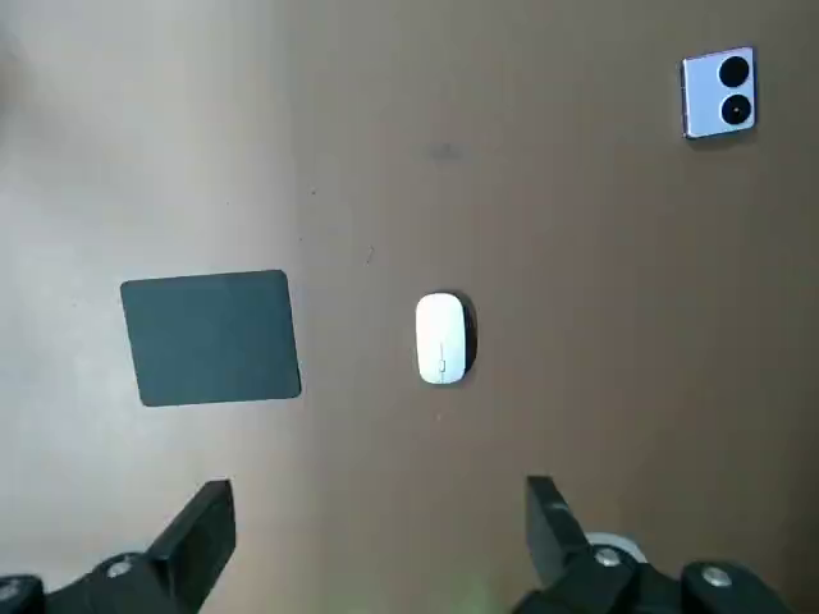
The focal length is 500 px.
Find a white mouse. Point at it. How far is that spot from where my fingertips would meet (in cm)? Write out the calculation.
Where the fingertips would meet: at (384, 482), depth ≈ 15.6 cm
White mouse: at (439, 312), depth ≈ 59.1 cm
Ahead = object depth − fingertip depth = 59.1 − 15.6 = 43.5 cm
Right of the fingertips ≈ 4.2 cm
Down from the fingertips ≈ -5.0 cm
Distance = √(ahead² + right² + down²) = √(43.5² + 4.2² + (-5.0)²) = 44.0 cm
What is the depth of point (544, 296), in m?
0.600
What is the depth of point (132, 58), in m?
0.555
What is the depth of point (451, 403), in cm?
62.8
